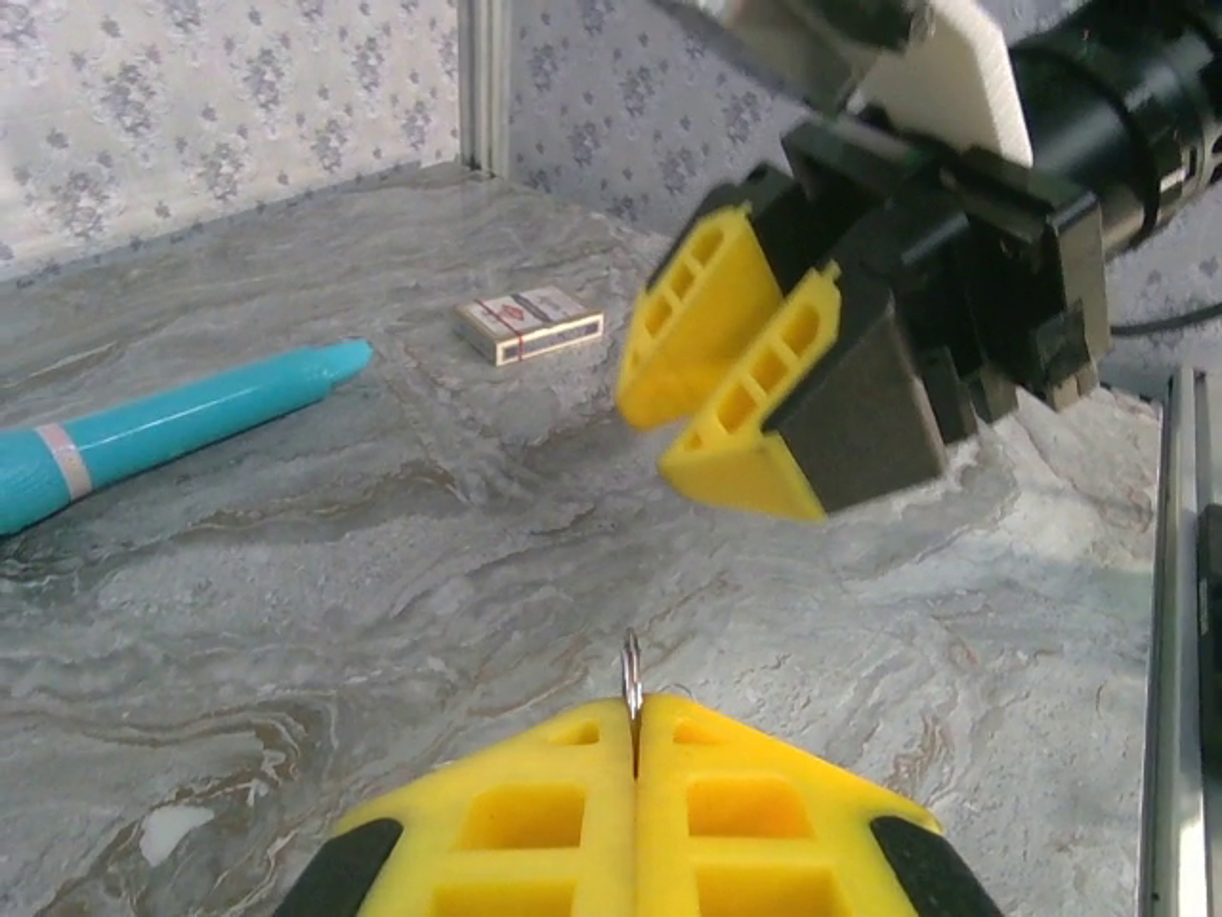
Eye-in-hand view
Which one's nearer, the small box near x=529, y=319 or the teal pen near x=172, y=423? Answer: It looks like the teal pen is nearer.
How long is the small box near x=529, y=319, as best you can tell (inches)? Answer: I'd guess 3.4 inches.
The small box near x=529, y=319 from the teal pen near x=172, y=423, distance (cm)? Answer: It comes to 22.6 centimetres.
